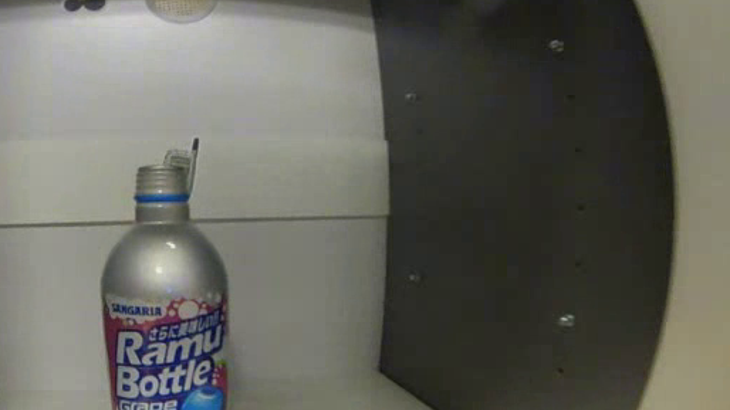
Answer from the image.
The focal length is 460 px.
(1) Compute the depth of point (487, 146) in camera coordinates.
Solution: Roughly 27.4 centimetres from the viewpoint.
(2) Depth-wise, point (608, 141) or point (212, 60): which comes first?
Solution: Point (608, 141) is the nearer one.
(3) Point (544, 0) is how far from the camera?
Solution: Looks like 21.2 centimetres.
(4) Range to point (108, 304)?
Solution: I'd say 16.8 centimetres.
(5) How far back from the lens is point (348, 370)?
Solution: Maybe 39.1 centimetres.
